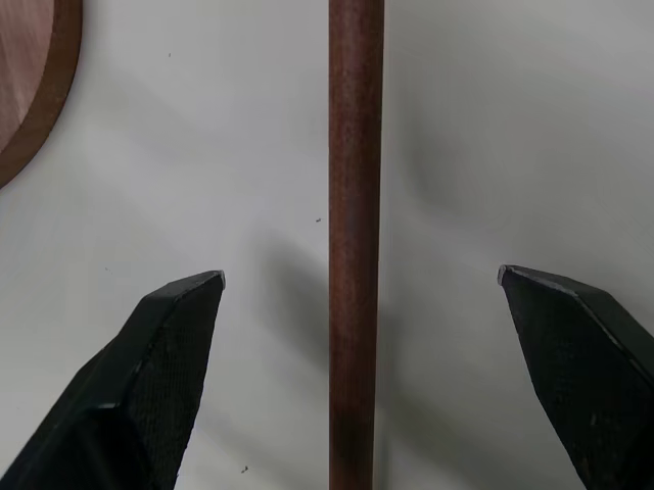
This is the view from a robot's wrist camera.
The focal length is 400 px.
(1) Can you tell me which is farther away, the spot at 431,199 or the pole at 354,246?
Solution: The spot at 431,199.
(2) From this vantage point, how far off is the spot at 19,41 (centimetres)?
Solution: Around 12.9 cm.
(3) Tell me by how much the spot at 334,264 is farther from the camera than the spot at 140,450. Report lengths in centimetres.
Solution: Around 2.4 cm.
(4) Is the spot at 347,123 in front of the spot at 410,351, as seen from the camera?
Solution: Yes.
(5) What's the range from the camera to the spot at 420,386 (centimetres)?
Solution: Around 11.2 cm.
